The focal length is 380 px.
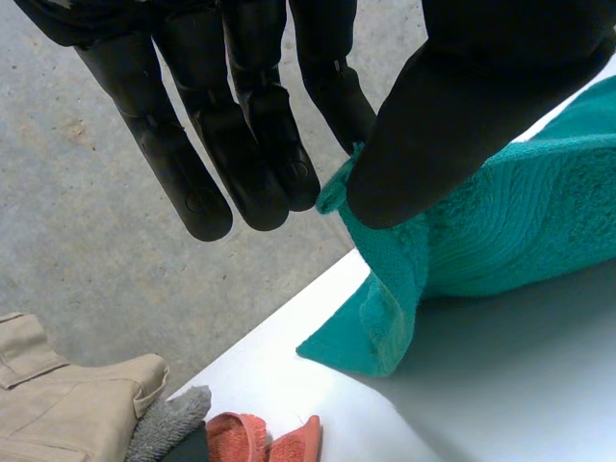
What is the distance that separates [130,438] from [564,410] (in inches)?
10.62

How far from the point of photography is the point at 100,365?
571 mm

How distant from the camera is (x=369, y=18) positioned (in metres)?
0.684

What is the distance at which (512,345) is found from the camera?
0.859 feet

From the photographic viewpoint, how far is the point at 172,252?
0.598 m

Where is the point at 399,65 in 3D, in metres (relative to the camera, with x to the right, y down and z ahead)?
(0.171, -0.316, 0.706)

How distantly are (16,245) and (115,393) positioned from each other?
1.303ft

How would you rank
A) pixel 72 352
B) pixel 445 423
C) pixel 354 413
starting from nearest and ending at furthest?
pixel 445 423, pixel 354 413, pixel 72 352

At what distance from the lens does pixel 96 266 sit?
1.860ft

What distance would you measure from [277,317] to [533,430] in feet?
1.470

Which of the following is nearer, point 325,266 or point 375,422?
point 375,422

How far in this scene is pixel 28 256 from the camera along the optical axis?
54.2 cm

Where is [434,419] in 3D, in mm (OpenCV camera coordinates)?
(83, 123, 249)

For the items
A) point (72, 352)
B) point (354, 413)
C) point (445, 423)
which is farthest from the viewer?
point (72, 352)

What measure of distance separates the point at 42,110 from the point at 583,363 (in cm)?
68.3

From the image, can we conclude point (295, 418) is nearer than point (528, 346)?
No

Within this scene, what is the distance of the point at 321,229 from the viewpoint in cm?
66.8

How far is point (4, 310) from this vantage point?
0.535m

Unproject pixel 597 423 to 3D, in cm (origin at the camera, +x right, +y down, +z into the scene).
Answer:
(14.4, 9.4, 18.7)

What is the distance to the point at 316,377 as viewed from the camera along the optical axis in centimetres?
37.9

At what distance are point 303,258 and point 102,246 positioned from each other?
31.7 centimetres

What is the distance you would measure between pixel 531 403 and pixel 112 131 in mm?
609

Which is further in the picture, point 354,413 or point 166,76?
point 166,76
